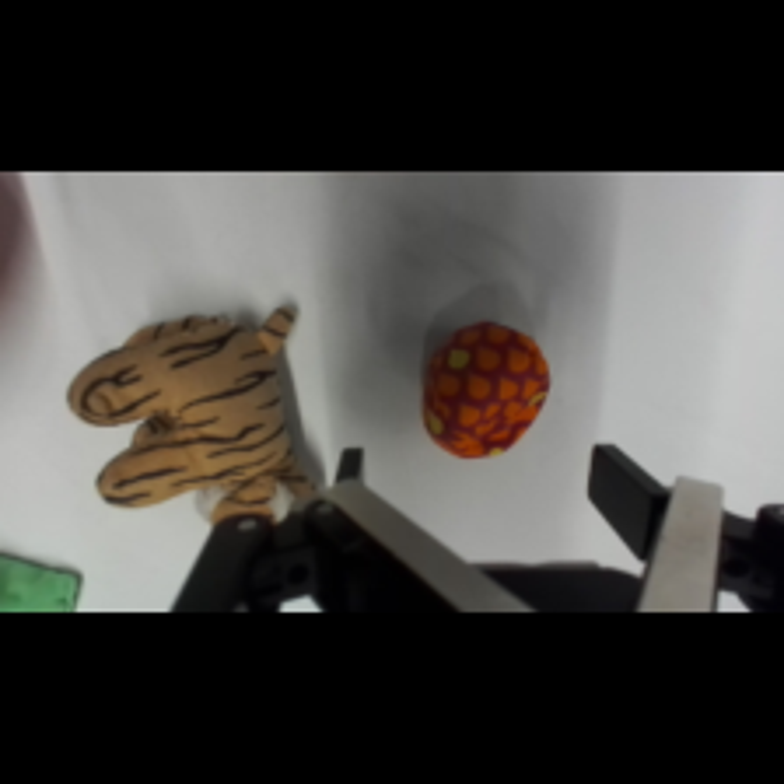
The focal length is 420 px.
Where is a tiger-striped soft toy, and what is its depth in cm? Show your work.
Pixel: (204, 393)
Endpoints: (177, 324), (197, 487)
Apparent size = sqrt((197 - 177)^2 + (487 - 324)^2) = 164 px
True size: about 7.3 cm
Depth = focal length * true size / apparent size = 420 * 7.3 / 164 = 18.7 cm
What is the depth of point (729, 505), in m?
0.267
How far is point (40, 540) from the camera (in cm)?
26.2
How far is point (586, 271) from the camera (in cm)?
22.5
